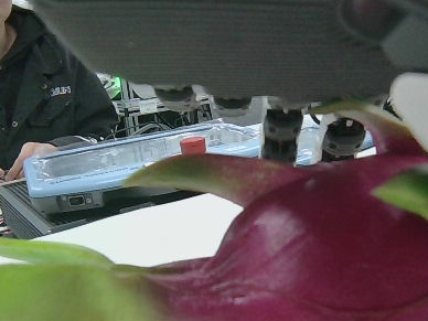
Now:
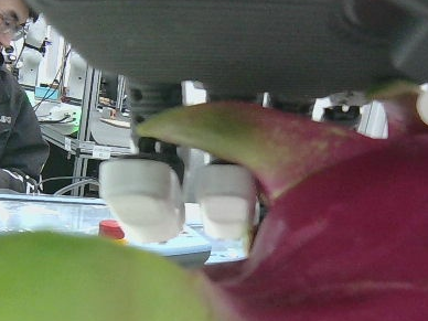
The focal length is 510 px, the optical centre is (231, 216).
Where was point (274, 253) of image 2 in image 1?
moved
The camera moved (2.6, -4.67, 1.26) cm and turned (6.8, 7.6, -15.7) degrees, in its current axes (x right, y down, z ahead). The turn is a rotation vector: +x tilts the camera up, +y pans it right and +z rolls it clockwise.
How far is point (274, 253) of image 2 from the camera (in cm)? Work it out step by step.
Match in image 1: it moved, so can't triangulate
Depth ~ 9.6 cm
